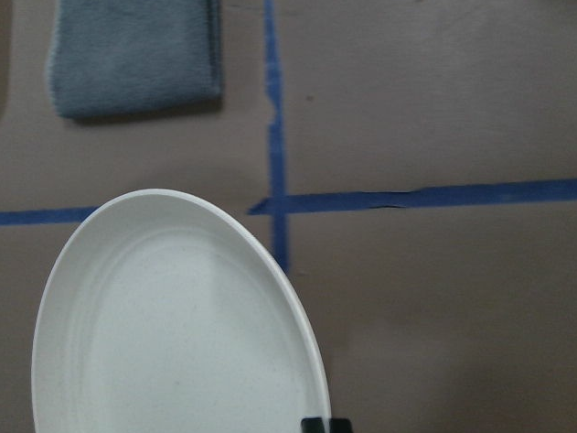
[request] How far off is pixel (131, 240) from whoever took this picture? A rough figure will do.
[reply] 22 centimeters
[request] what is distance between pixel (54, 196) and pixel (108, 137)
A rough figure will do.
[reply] 6 centimeters
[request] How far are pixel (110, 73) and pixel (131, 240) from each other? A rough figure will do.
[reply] 11 centimeters
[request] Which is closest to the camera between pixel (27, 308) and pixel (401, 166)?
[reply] Pixel (401, 166)
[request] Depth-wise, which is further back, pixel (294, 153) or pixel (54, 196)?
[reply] Pixel (54, 196)
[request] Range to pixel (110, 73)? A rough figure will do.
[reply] 27 centimeters
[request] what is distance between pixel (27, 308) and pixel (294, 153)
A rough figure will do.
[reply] 22 centimeters
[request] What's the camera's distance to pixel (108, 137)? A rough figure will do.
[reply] 28 centimeters
